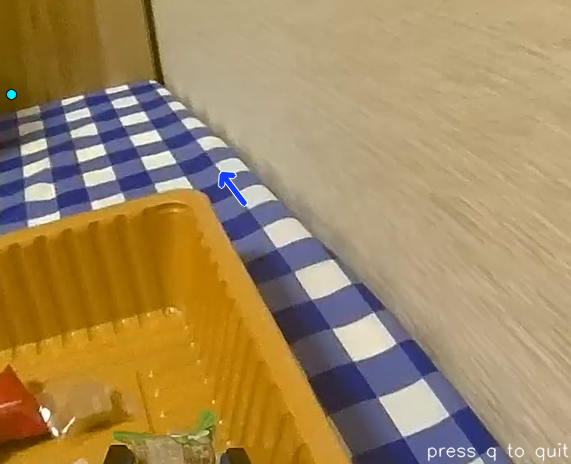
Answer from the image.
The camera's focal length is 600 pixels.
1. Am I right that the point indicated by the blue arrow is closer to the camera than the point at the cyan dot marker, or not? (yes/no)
yes
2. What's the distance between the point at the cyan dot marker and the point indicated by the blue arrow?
32.9 cm
